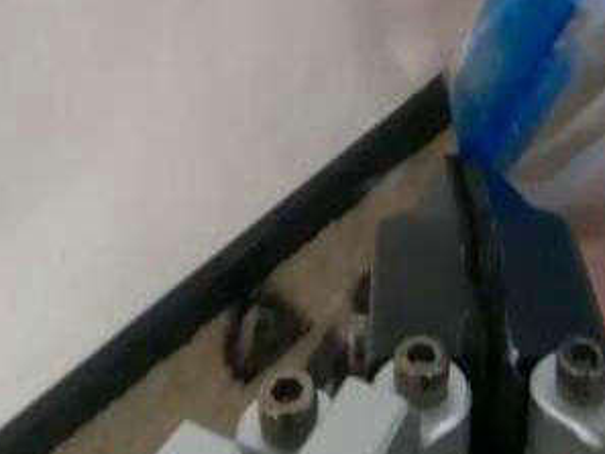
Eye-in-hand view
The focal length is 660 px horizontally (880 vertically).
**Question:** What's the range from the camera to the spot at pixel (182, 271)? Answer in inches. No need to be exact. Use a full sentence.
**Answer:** The z-distance from the camera to the spot at pixel (182, 271) is 19in.

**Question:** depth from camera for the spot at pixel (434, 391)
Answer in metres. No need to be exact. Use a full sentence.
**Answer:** In camera coordinates, the spot at pixel (434, 391) has a depth of 0.09m.

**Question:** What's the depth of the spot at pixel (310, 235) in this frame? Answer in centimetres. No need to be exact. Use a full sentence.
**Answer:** From the lens, the spot at pixel (310, 235) is about 53cm away.

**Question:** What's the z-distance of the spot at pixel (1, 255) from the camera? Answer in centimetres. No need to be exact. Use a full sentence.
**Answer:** From where the picture was taken, the spot at pixel (1, 255) is about 38cm away.

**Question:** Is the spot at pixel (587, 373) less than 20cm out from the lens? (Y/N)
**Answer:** Y

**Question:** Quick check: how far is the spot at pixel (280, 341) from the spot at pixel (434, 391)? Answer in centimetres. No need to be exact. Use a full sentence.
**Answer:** The spot at pixel (280, 341) and the spot at pixel (434, 391) are 44cm apart.

